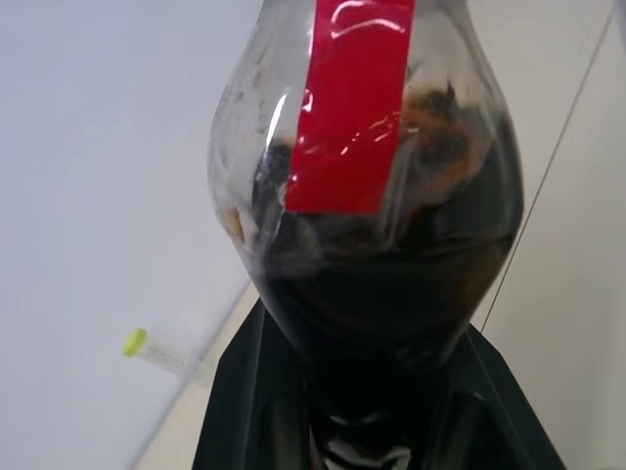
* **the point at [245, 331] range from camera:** 7.1 cm
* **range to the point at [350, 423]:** 6.5 cm
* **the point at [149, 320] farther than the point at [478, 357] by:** 41.3 cm
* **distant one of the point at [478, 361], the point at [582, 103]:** The point at [582, 103]
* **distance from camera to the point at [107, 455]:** 46.3 cm
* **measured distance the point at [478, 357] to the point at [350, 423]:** 2.6 cm
